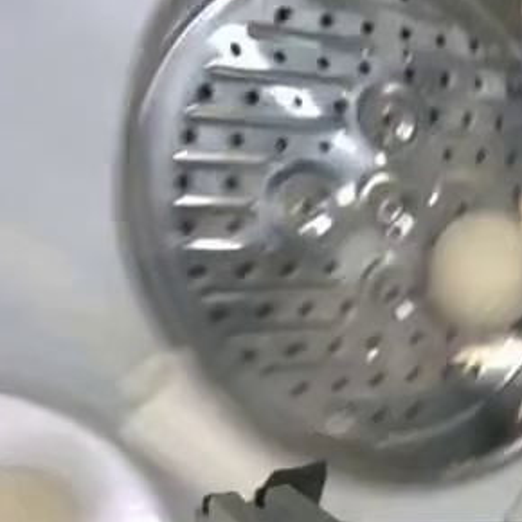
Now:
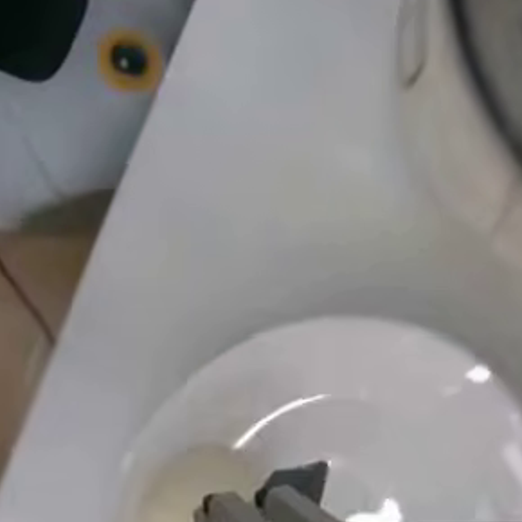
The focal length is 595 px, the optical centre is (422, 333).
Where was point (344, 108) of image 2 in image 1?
[76, 179]
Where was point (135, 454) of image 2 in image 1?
out of view
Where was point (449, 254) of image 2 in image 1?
[147, 351]
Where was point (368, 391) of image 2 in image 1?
[0, 469]
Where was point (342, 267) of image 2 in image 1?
[19, 334]
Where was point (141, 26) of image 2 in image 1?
out of view
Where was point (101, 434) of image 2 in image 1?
out of view
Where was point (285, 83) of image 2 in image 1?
[15, 135]
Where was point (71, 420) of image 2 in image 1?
out of view
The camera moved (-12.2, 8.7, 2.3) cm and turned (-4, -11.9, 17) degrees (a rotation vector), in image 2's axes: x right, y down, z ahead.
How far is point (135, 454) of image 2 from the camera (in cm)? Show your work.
Same point in image 1: out of view, so can't triangulate
Depth ≈ 37.2 cm
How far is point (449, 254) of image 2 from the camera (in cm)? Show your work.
Same point in image 1: (147, 351)
Lens distortion: small
Without the rotation = (147, 351) rotated by (4, 11.9, -17) degrees = (295, 367)
Disparity in x = 295 - 449 = -154 px
Pixels from centre = 295 - 422 = -127 px
Depth = (focal length · move right - pixels from centre · move ahead) / disparity = (595 · (-12.2) - (-127) · 2.3) / (-154) = (-7259 - (-292.1)) / (-154) = -6966.9 / (-154) = 45.2 cm
